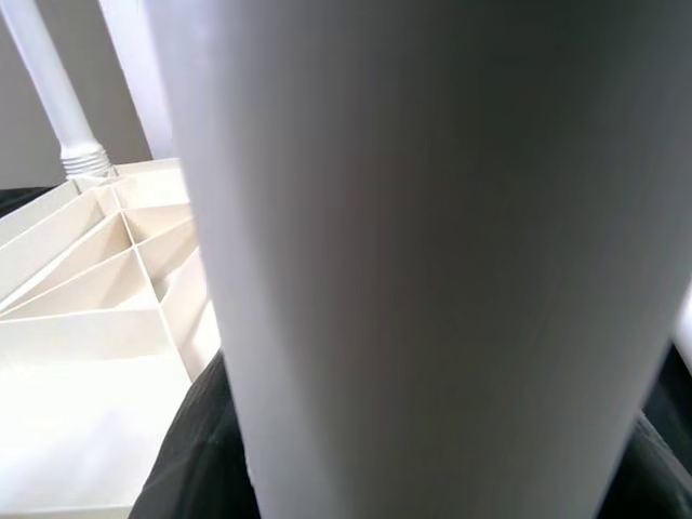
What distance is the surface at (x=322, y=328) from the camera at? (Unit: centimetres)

5.0cm

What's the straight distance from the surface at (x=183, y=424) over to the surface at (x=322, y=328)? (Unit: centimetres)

2.9cm

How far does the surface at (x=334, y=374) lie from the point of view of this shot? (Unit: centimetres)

5.2cm

